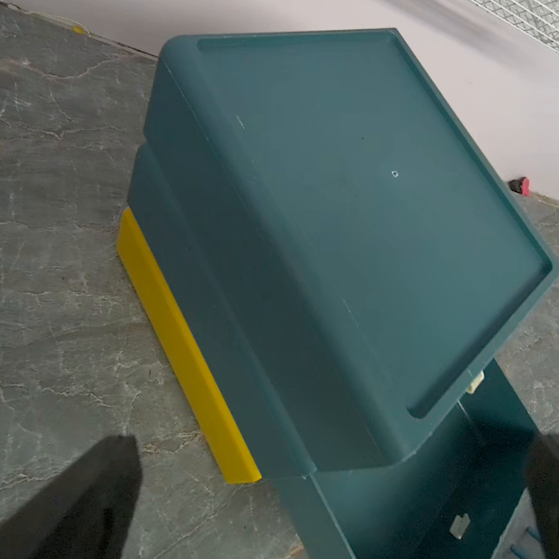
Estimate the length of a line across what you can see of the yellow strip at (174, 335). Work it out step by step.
Physical size ≈ 19.7 cm
Opposite edges: (121, 223), (245, 482)
Size in the image = √((245 − 121)² + (482 − 223)²) = 287 px
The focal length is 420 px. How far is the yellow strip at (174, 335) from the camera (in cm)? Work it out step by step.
Distance = focal length × physical size / size in the image = 420 × 19.7 / 287 = 28.8 cm
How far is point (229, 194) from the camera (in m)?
0.19
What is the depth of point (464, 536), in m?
0.28
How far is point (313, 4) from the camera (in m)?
0.47
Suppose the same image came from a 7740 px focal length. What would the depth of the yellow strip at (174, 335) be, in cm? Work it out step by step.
Distance = focal length × physical size / size in the image = 7740 × 19.7 / 287 = 531.3 cm
